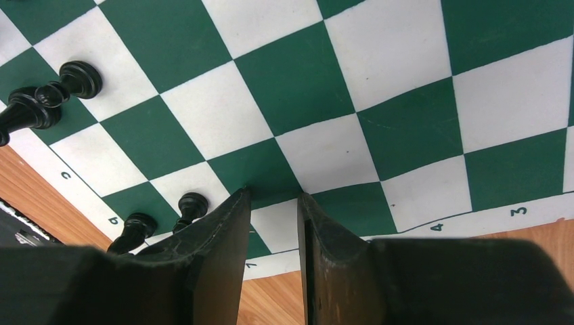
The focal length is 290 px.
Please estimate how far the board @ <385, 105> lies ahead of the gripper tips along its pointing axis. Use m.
about 0.010 meters
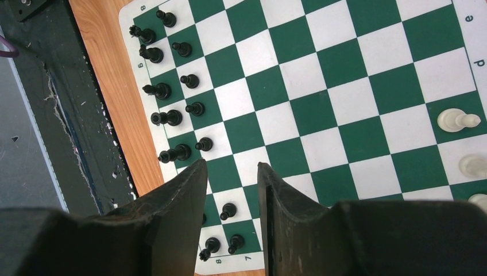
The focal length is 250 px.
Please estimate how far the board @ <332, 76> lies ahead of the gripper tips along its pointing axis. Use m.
about 0.111 meters
